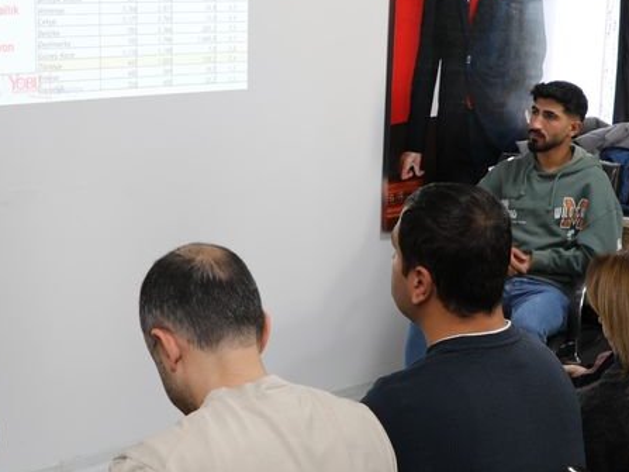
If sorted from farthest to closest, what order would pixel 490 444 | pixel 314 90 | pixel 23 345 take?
pixel 314 90 → pixel 23 345 → pixel 490 444

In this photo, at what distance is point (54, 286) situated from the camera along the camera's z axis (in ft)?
12.8

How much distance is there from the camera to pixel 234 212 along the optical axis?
14.4 feet

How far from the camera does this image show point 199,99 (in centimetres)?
418

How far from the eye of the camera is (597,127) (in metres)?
5.51

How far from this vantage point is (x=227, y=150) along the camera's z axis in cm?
432

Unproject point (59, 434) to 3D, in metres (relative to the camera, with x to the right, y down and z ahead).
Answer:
(-0.82, 0.64, 4.01)

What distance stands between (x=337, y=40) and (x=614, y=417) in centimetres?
244

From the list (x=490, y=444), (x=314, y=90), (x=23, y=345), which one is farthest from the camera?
(x=314, y=90)

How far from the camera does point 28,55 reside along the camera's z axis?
370 cm

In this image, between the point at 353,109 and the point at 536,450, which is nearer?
the point at 536,450

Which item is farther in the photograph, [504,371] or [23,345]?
[23,345]

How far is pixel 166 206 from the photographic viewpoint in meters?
4.15

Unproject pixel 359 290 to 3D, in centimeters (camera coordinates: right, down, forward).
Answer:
(17, 22, 494)

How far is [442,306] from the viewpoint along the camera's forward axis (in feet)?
7.26

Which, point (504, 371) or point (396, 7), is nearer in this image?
point (504, 371)

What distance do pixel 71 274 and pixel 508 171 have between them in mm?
1696

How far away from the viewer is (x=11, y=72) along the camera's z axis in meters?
3.67

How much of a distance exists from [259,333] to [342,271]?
9.75 ft

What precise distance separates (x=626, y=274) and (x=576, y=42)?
330cm

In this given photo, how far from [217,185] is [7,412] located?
1.05m

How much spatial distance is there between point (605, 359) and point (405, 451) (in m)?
1.13

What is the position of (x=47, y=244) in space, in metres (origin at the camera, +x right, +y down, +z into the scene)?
(-0.82, 0.03, 3.84)
